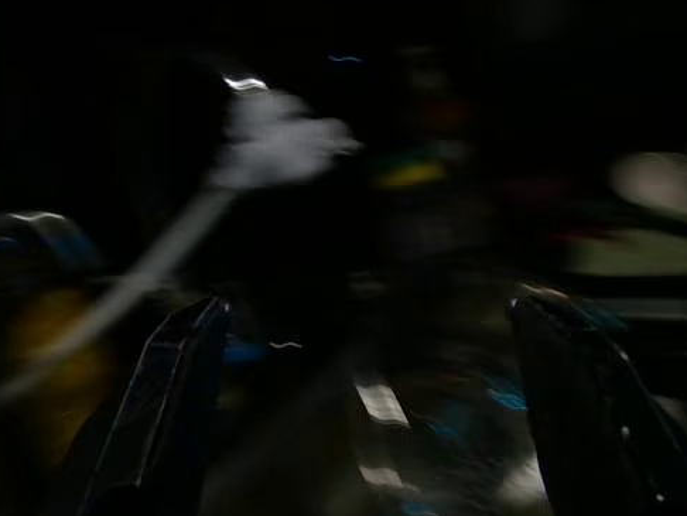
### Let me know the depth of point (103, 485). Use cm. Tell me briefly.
Its depth is about 6.4 centimetres.

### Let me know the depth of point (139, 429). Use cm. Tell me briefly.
Its depth is about 7.0 centimetres.

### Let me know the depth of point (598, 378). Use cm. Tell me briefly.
Its depth is about 7.8 centimetres.

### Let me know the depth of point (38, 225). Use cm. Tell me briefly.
Its depth is about 33.7 centimetres.

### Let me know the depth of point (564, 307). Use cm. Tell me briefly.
Its depth is about 10.0 centimetres.

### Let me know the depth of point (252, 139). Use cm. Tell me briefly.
Its depth is about 37.4 centimetres.

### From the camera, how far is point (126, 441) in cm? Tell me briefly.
About 6.8 centimetres from the camera.

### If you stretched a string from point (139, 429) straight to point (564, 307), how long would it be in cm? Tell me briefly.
It comes to 7.1 centimetres.

